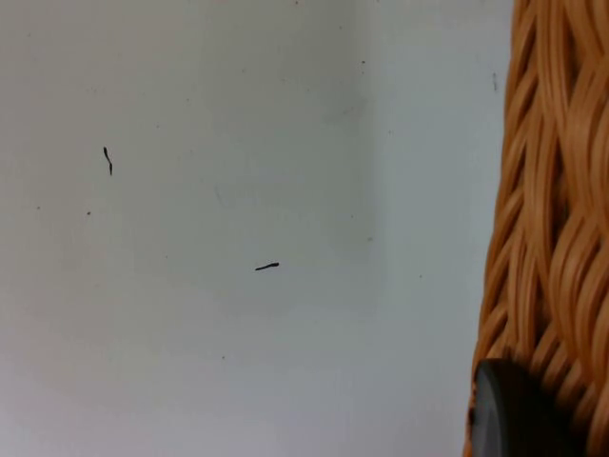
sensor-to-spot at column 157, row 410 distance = 321mm
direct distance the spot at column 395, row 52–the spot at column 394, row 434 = 243mm
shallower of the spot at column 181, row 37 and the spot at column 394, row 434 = the spot at column 181, row 37
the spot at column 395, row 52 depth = 339mm
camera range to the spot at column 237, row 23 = 297mm
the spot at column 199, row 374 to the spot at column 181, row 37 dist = 179mm
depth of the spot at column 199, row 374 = 327mm
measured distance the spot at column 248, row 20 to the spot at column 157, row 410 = 213mm
